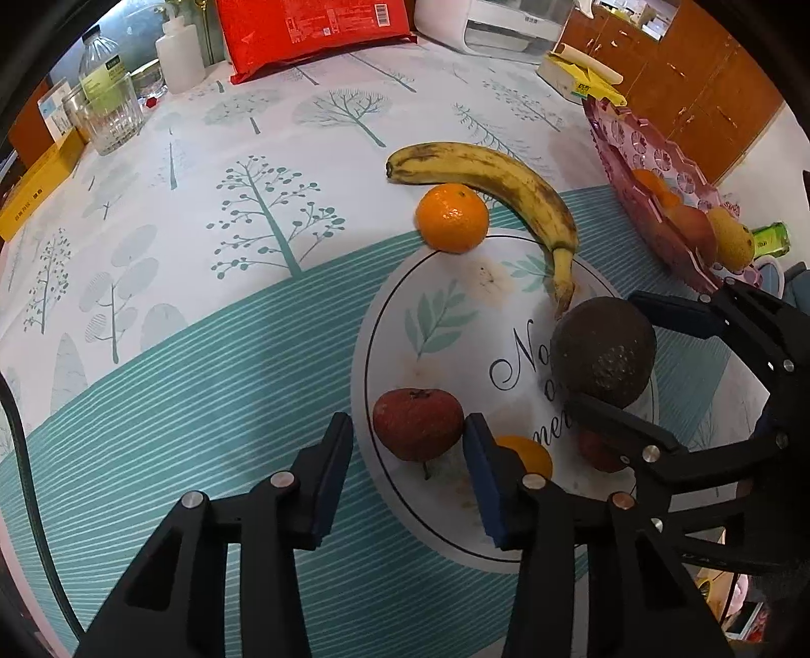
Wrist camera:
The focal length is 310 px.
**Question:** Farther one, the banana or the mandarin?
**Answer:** banana

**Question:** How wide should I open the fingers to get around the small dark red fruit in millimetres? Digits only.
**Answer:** 33

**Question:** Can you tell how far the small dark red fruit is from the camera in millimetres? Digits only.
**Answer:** 109

